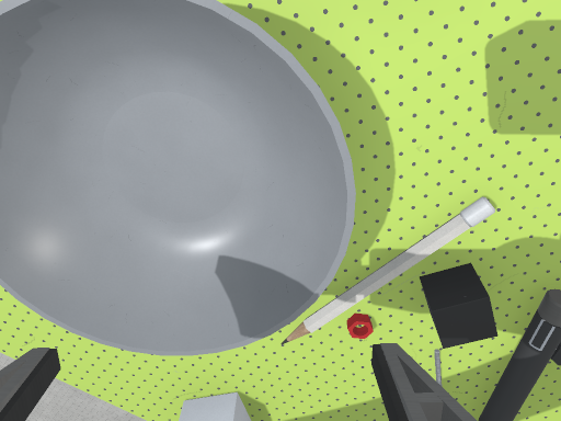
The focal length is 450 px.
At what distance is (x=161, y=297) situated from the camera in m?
0.221

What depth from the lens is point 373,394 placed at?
0.289 m

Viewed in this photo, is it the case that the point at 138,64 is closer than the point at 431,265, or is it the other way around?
the point at 138,64

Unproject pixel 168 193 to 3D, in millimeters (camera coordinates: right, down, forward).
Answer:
(-54, -8, 215)

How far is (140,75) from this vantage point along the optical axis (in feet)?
0.611

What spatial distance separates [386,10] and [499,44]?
0.158 ft

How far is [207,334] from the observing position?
21.0cm

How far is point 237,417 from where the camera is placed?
0.281 m

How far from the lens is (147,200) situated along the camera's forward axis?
0.714 ft

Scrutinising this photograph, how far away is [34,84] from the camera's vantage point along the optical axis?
0.174m

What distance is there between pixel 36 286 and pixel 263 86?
13.4cm

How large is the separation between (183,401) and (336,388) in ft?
0.338

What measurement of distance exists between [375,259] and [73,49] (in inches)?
6.61

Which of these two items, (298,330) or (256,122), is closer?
(256,122)

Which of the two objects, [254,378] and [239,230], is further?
[254,378]

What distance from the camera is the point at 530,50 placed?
0.181 meters

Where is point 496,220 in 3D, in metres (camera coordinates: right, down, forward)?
(0.107, 0.005, 0.221)
